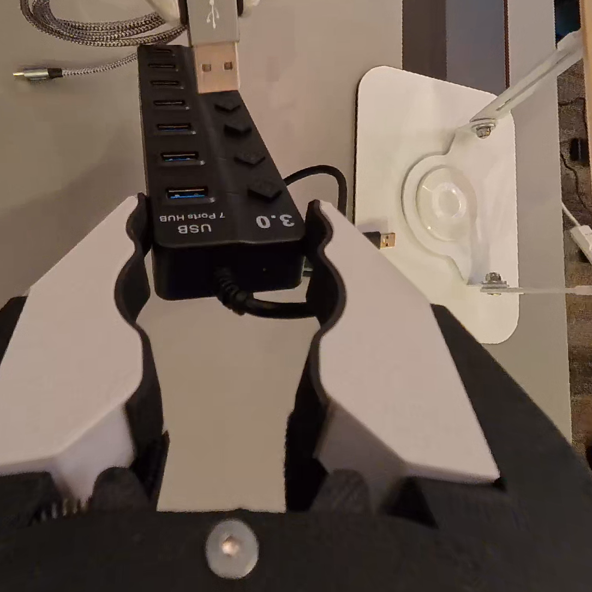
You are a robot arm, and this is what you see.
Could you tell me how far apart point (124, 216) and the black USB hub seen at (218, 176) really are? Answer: 0.04 metres
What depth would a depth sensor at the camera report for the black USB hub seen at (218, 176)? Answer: 0.13 metres
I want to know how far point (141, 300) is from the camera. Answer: 0.10 metres
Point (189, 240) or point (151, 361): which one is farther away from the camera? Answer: Point (189, 240)
